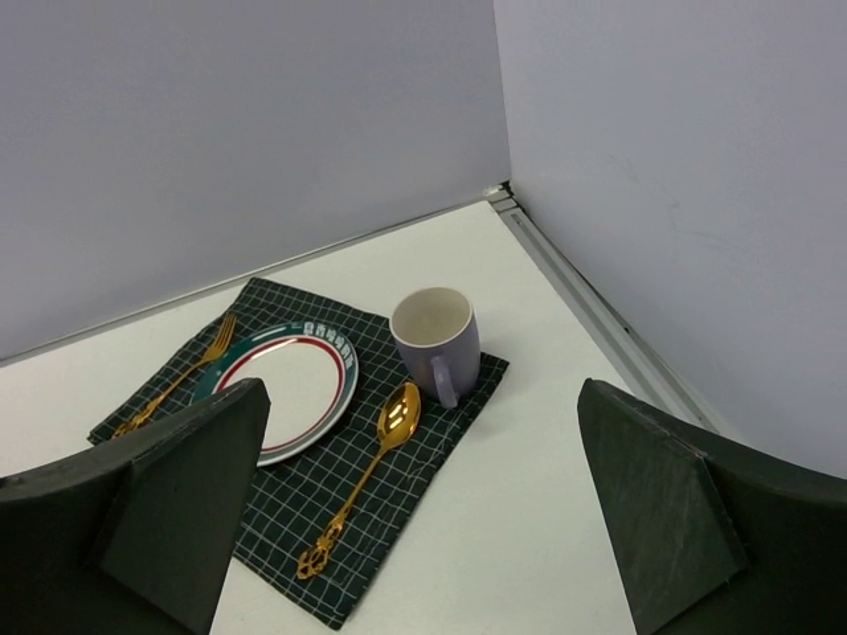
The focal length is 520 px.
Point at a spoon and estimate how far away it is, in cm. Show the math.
Position in the image: (401, 410)
Opposite edges: (311, 576), (416, 386)
Span in the image = sqrt((416 - 311)**2 + (576 - 386)**2) = 217 px
Physical span ~ 19.5 cm
Depth = focal length * physical span / span in the image = 520 * 19.5 / 217 = 46.7 cm
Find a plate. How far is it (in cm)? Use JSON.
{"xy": [305, 360], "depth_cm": 61.9}
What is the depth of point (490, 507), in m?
0.453
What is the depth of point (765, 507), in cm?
6.6
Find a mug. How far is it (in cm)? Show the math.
Position in the image: (433, 323)
Opposite edges: (417, 291), (467, 392)
Span in the image = sqrt((467 - 417)**2 + (392 - 291)**2) = 113 px
Physical span ~ 11.2 cm
Depth = focal length * physical span / span in the image = 520 * 11.2 / 113 = 51.5 cm
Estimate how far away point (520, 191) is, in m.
0.824
